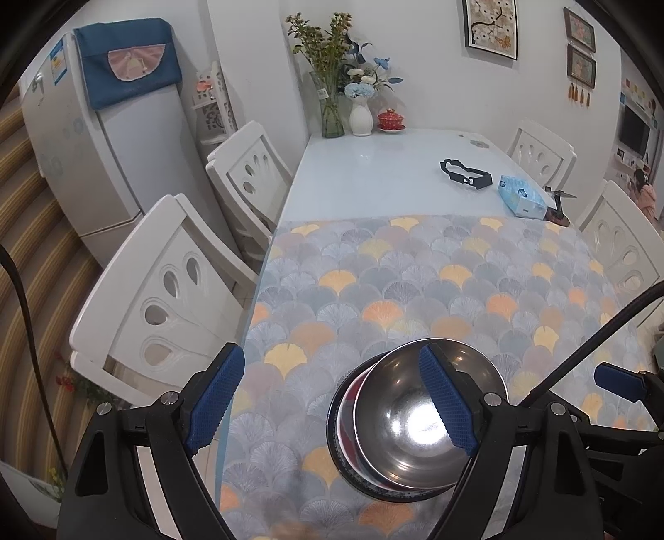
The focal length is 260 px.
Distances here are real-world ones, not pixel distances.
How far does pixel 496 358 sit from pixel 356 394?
221 mm

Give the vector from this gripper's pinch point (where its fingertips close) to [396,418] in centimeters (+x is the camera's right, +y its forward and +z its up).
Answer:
(4.9, 2.9, -6.8)

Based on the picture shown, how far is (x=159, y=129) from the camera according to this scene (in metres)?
0.720

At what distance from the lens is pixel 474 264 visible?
38.1 cm

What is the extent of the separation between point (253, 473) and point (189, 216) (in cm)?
43.2

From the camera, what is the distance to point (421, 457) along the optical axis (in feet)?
0.451

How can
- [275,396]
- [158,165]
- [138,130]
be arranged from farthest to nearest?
[158,165]
[138,130]
[275,396]

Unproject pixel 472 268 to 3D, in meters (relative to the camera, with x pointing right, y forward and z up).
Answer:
(0.239, 0.376, 0.015)

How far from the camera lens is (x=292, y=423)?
0.846 ft

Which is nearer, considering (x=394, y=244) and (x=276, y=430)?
(x=276, y=430)

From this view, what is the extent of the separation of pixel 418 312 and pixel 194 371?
1.221 ft

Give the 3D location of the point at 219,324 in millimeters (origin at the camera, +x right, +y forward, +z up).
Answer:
(-211, 454, -92)

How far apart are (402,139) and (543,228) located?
61.2 centimetres

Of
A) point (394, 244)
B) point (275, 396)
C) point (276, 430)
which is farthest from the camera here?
point (394, 244)

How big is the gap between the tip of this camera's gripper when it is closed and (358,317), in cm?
21.8

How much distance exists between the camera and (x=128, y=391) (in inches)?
9.43

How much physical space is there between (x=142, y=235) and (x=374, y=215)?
0.434 m

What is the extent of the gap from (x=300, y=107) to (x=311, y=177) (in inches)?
14.35

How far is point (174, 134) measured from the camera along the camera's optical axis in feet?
2.669

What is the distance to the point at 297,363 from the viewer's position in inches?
12.17

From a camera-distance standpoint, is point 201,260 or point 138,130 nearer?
point 201,260

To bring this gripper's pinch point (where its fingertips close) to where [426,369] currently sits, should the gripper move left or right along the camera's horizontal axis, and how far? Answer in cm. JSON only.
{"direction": "right", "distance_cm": 4.4}

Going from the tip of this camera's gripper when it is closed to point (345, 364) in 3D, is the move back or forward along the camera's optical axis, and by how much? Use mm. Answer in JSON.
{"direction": "forward", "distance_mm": 172}

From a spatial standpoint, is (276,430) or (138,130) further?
(138,130)

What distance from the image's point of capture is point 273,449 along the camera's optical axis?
0.779ft

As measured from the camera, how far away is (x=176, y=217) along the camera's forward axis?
39.0 cm

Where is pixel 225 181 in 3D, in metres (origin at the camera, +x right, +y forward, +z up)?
(-0.237, 0.523, 0.220)
